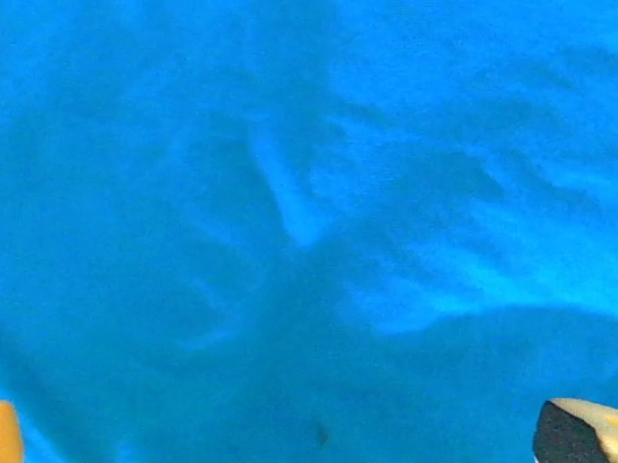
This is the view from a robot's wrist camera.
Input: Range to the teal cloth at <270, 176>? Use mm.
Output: 126
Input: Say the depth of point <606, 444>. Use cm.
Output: 7.8
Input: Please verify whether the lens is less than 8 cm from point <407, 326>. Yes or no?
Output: no
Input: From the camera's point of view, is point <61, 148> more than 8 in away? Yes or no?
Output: no
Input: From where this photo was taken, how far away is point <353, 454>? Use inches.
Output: 5.2
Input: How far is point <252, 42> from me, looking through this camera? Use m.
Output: 0.120
